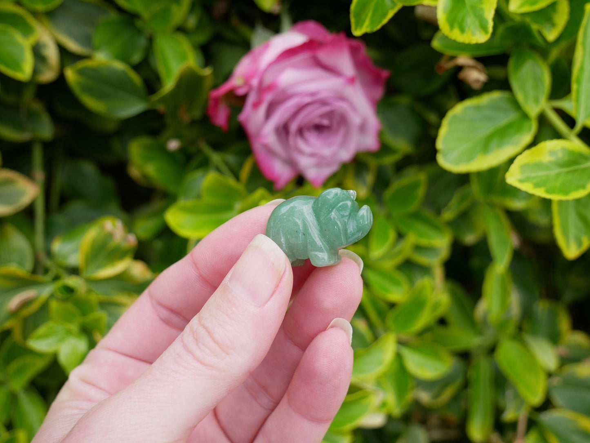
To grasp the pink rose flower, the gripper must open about 78 mm.
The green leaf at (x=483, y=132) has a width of 29 mm.
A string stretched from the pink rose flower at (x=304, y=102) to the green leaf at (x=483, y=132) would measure 75 mm.
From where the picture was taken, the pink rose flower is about 268 mm away.
